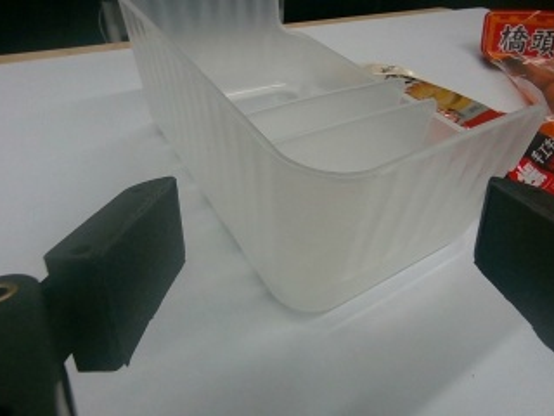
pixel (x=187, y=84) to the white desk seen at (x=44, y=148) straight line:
164 mm.
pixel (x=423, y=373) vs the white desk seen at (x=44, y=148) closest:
Pixel (x=423, y=373).
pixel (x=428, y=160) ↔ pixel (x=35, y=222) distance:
211 mm.
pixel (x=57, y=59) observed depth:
381 mm.
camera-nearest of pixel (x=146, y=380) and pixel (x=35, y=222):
Pixel (x=146, y=380).
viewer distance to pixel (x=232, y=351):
165 mm.
